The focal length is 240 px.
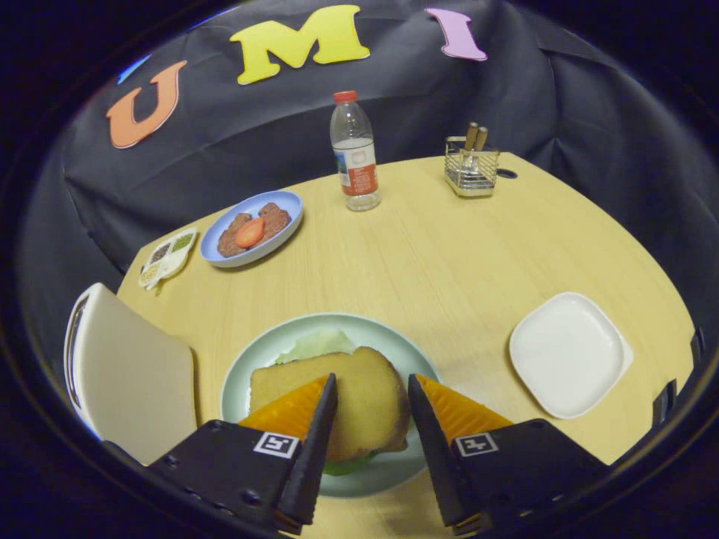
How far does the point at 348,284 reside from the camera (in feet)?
0.96

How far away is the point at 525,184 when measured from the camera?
1.343 ft

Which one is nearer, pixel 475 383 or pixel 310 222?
pixel 475 383

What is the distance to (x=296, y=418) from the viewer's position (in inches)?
3.49

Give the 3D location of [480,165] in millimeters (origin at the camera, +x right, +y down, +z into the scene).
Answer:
(200, -204, 334)

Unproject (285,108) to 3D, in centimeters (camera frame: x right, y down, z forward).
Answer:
(-21.0, -49.5, 48.1)

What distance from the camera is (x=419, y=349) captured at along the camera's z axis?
0.18 m

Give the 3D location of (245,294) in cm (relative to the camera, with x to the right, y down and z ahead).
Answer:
(-16.2, 3.9, 31.2)

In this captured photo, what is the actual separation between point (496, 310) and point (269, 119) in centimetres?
70.5

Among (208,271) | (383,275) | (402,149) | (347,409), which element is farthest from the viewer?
(402,149)

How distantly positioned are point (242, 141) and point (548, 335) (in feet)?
2.59

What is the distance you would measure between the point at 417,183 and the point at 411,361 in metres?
0.41

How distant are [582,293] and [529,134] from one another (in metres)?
0.77

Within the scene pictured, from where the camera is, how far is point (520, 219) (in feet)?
1.08

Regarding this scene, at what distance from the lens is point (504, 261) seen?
0.27 meters

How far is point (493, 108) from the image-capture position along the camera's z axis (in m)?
0.51

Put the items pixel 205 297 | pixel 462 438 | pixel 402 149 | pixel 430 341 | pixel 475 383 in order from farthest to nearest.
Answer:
pixel 402 149 > pixel 205 297 > pixel 430 341 > pixel 475 383 > pixel 462 438

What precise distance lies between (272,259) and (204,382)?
232 mm

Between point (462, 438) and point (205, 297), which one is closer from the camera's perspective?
point (462, 438)

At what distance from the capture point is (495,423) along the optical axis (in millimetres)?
70

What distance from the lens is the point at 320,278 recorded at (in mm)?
309

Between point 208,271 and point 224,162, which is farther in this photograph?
point 224,162

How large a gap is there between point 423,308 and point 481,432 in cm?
18.3
